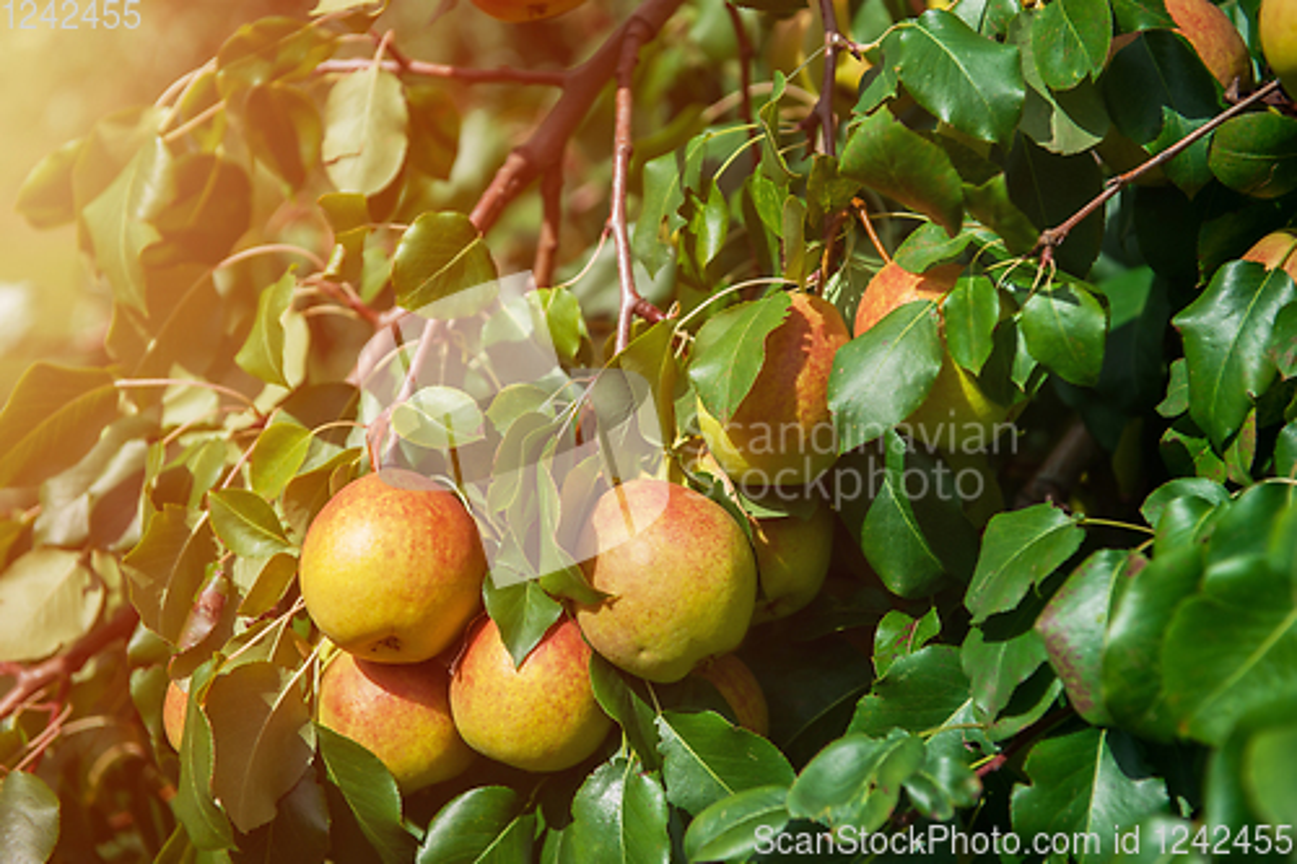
(1) Quick check: the red-blushed pear at (665, 579) wider than 1 inch? (Y/N)
Solution: Y
(2) In this picture, how far from the camera is the green leaf at (1145, 639) in inches?
Solution: roughly 12.1 inches
